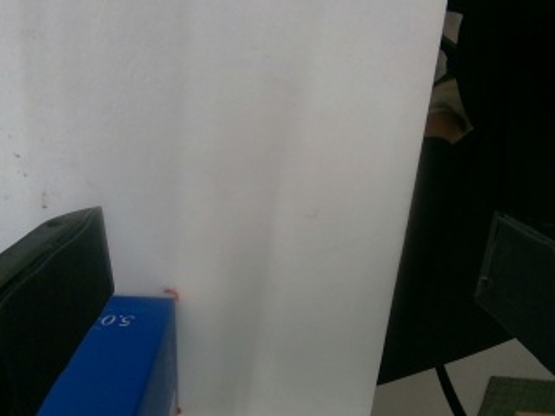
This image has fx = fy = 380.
The range from the camera to the surface at (261, 170) is 22.1 centimetres.
Measured from the camera, the blue box at (118, 359) is 17.8 centimetres away.
The depth of the surface at (66, 342) is 7.0 centimetres.
The surface at (44, 219) lies at a distance from the blue box at (118, 359) of about 10.0 centimetres.
The distance from the camera to the surface at (179, 162) comes out to 21.5 centimetres.
